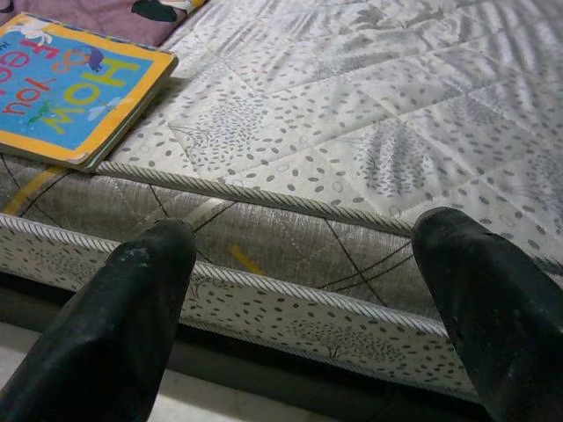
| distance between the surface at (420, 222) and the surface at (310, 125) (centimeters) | 25.1 |
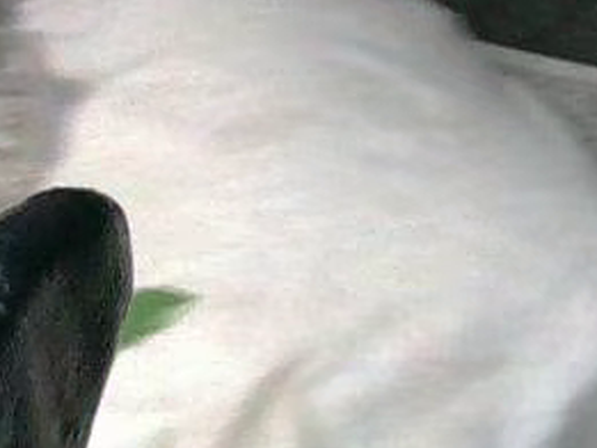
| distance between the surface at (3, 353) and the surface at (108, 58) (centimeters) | 56.5 |
